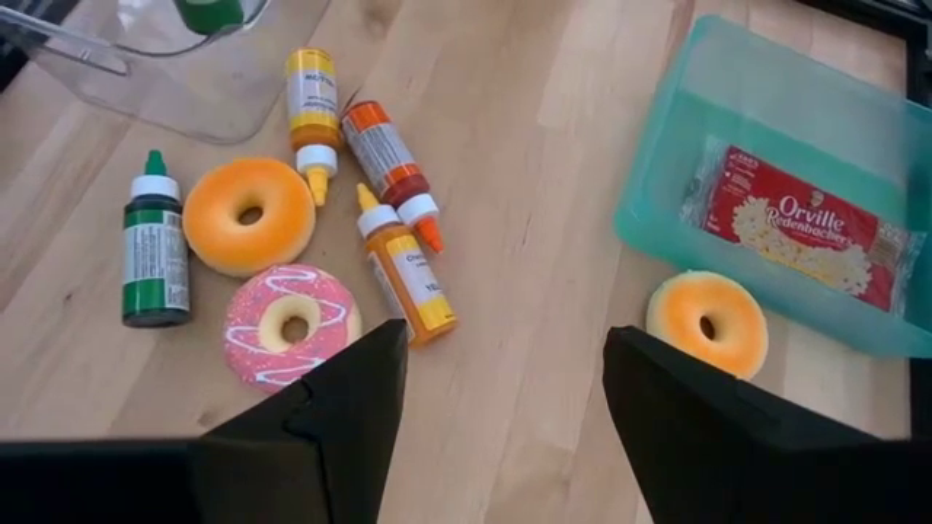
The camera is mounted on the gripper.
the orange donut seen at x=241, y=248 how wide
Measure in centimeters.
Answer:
8.0 cm
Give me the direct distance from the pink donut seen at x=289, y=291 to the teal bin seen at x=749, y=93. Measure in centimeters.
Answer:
40.2 cm
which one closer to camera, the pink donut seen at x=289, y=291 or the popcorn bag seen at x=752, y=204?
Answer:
the pink donut
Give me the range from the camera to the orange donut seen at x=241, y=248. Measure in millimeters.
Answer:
300 mm
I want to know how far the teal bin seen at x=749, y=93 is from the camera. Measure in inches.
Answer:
15.8 in
